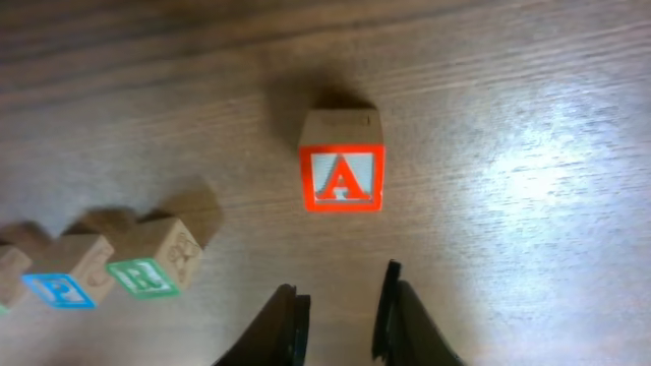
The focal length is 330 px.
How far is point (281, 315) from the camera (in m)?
0.070
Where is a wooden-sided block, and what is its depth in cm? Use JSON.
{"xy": [153, 265], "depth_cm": 15.9}
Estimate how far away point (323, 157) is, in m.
0.115
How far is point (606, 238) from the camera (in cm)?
16.6
